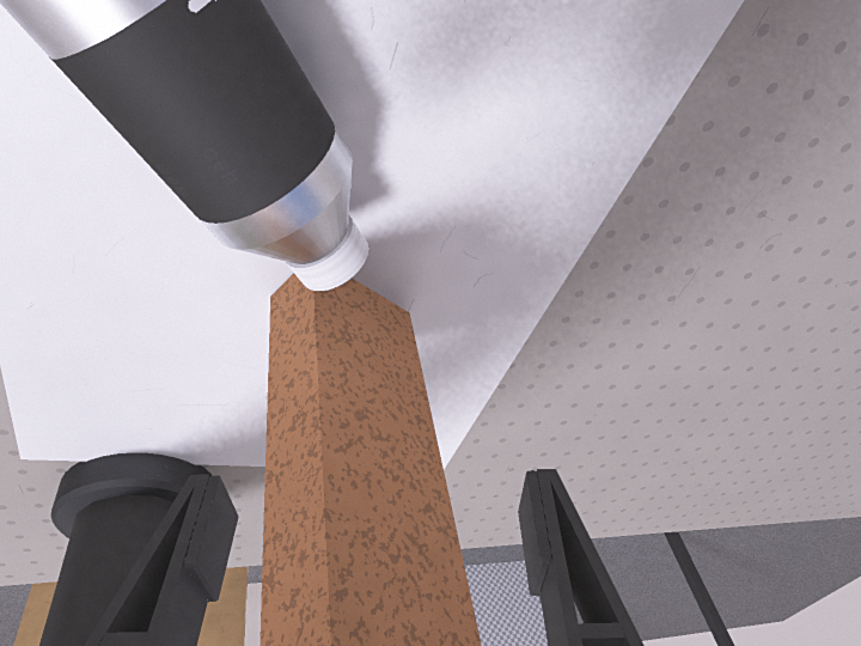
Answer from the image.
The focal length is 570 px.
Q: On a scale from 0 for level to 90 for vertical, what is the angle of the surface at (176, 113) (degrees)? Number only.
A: 1
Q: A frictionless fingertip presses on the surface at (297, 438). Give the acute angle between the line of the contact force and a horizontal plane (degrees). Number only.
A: 0
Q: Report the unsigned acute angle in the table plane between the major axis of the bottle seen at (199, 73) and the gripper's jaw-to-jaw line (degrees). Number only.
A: 67
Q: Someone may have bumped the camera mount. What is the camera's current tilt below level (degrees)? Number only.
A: 44
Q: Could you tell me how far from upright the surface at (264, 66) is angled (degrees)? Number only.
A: 34
